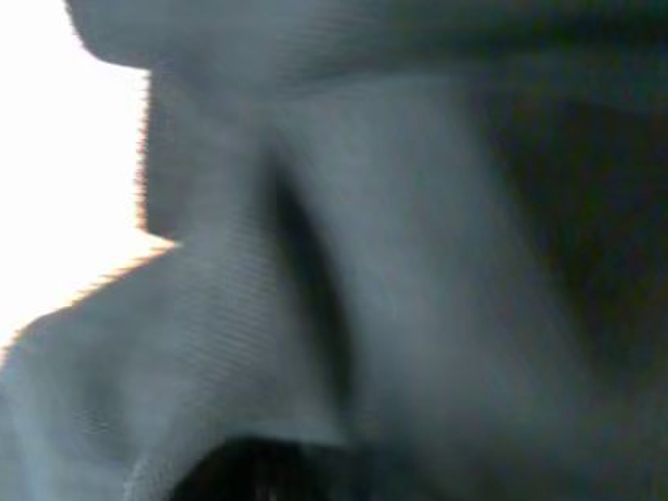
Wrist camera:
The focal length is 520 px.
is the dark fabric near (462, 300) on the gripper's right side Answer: Yep
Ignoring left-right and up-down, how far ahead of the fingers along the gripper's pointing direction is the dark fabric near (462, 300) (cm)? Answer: About 3.6 cm
